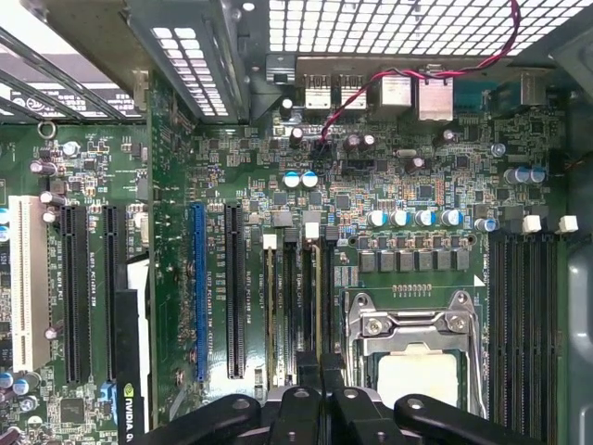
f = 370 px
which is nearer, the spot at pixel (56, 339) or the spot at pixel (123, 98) the spot at pixel (123, 98)
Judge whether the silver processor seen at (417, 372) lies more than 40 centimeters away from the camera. no
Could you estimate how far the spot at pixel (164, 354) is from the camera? 13.3 centimeters
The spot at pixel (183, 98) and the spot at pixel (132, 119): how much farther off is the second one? 3.4 centimeters
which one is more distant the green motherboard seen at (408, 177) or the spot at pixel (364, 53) the green motherboard seen at (408, 177)
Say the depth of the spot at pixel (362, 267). 19.6 centimeters
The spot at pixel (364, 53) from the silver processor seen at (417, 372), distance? 16.1 centimeters
